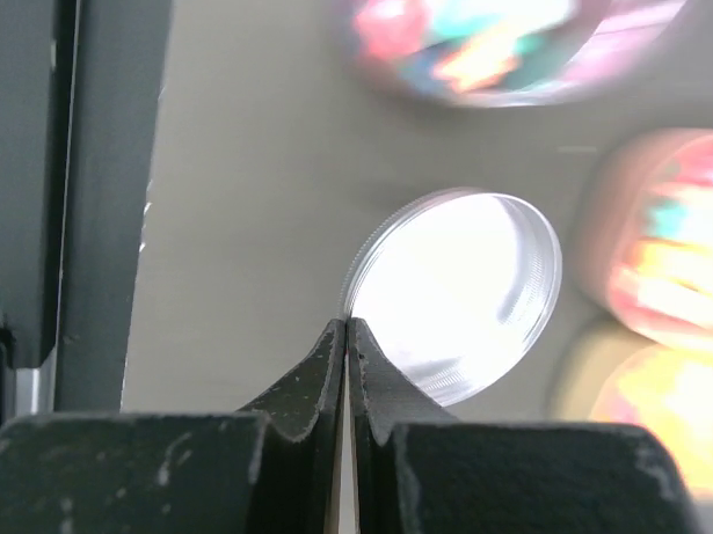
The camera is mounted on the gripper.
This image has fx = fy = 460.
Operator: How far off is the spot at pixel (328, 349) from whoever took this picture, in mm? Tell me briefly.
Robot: Along the camera's viewing axis, the spot at pixel (328, 349) is 118 mm out.
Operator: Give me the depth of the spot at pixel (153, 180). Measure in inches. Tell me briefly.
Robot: The distance from the camera to the spot at pixel (153, 180) is 7.9 in.
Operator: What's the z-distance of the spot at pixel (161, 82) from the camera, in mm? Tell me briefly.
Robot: The depth of the spot at pixel (161, 82) is 187 mm.
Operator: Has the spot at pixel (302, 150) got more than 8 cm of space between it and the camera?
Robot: yes
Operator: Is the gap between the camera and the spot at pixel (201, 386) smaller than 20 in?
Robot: yes
